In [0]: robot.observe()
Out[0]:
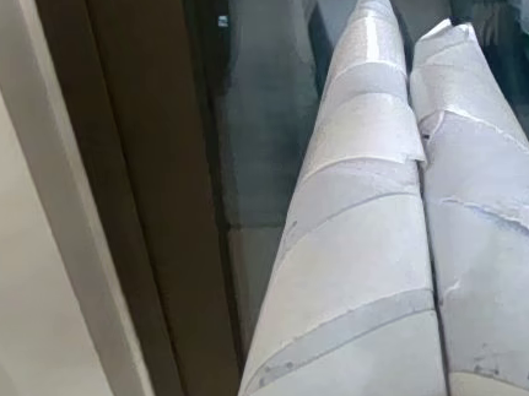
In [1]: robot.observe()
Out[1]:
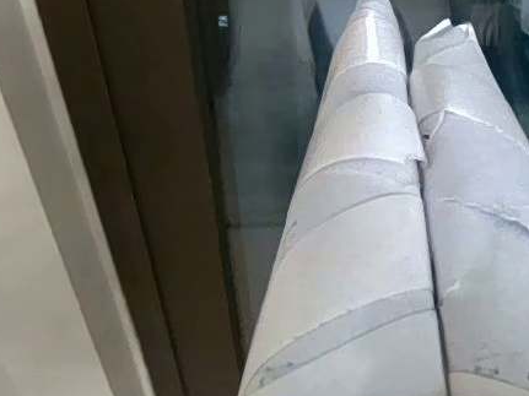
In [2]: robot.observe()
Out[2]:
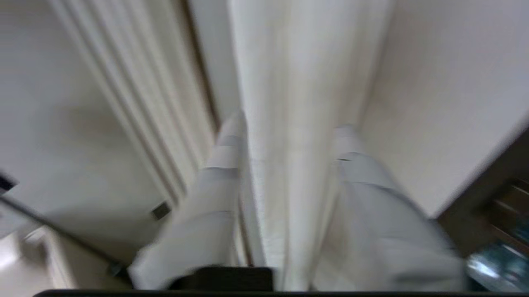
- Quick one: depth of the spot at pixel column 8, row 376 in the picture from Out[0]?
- 26.3 inches
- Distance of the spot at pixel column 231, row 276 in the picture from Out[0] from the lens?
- 30.8 inches
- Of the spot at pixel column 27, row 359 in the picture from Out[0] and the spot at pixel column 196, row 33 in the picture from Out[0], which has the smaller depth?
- the spot at pixel column 196, row 33 in the picture from Out[0]
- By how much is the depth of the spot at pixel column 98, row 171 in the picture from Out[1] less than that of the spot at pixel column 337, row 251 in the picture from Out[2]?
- 7.4 inches
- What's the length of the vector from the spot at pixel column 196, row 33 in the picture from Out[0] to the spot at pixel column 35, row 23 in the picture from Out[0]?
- 4.2 inches
